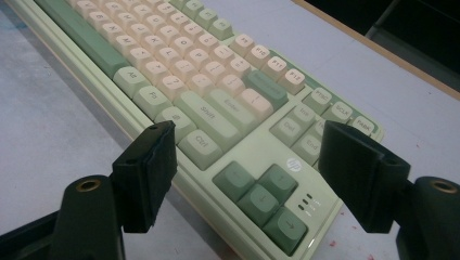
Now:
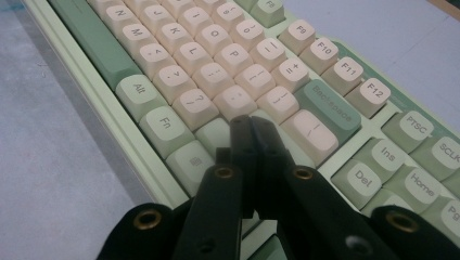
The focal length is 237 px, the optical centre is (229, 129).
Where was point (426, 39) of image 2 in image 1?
[340, 54]
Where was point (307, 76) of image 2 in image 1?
[250, 68]
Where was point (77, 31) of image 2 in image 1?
[81, 40]
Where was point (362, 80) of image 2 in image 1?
[287, 70]
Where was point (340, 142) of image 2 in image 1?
[274, 107]
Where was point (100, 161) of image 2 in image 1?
[101, 131]
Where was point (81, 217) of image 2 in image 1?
[90, 166]
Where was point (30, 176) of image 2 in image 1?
[47, 140]
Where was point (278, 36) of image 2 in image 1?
[229, 45]
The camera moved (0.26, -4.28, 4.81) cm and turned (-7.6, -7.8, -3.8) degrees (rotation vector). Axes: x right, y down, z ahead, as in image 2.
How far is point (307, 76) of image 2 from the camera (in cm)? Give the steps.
In image 1: (250, 68)
Lens distortion: small
With the camera's turn undone = (250, 68) rotated by (7.6, 7.8, 3.8) degrees = (290, 34)
Shift in y = 34 − 76 = -42 px
Pixels from centre = 34 − 129 = -95 px
Depth = (focal length × move down − pixels from centre × move ahead) / shift = (237 × (-4.28) − (-95) × 4.81) / (-42) = (-1014.36 − (-456.95)) / (-42) = -557.41 / (-42) = 13.3 cm
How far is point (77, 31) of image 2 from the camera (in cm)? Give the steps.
In image 1: (81, 40)
Lens distortion: small
With the camera's turn undone = (81, 40) rotated by (7.6, 7.8, 3.8) degrees = (122, 1)
Shift in x = 122 − 77 = 45 px
Pixels from centre = 122 − 229 = -107 px
Depth = (focal length × move right − pixels from centre × move ahead) / shift = (237 × 0.26 − (-107) × 4.81) / 45 = (61.62 − (-514.67)) / 45 = 576.29 / 45 = 12.8 cm
